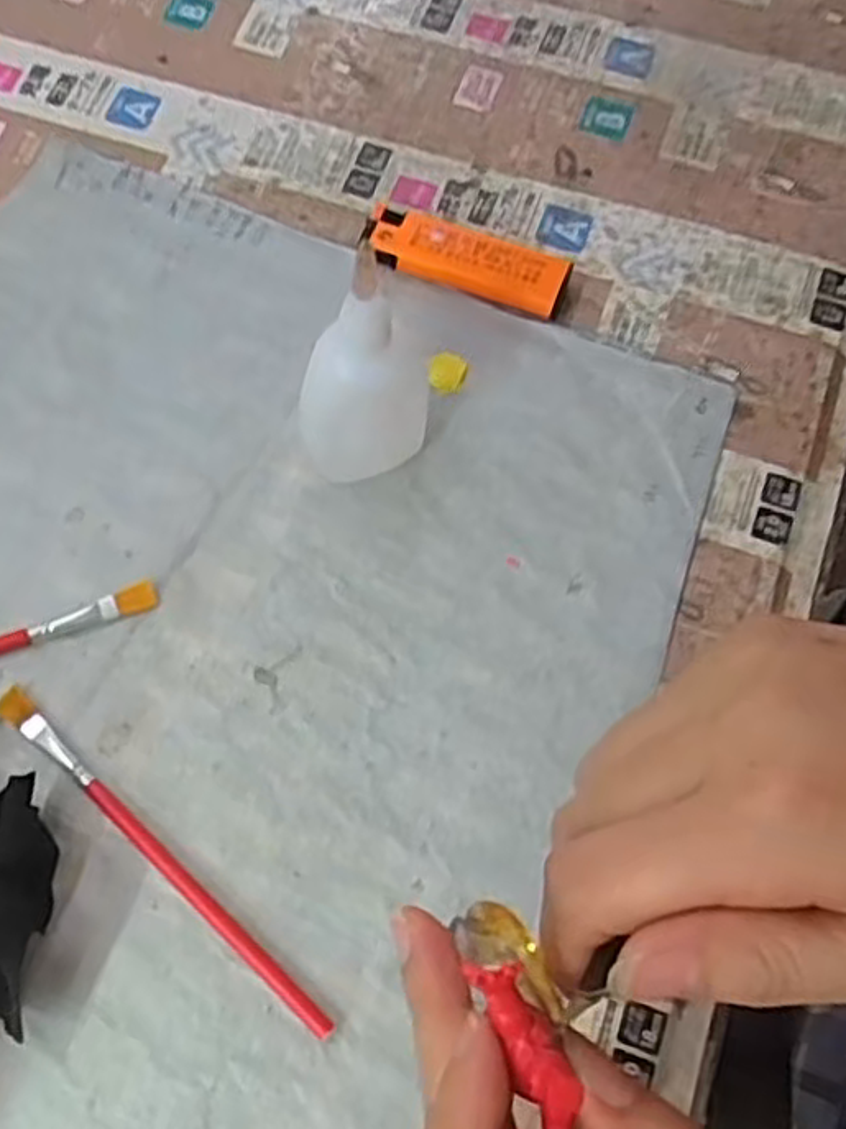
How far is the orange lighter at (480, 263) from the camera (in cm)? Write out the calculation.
Endpoints: (364, 226), (564, 292)
True span ≈ 8.2 cm
Apparent span = √((564 - 364)² + (292 - 226)²) = 211 px
Focal length ≈ 1000 px
Distance = focal length · true span / apparent span = 1000 · 8.2 / 211 = 38.9 cm
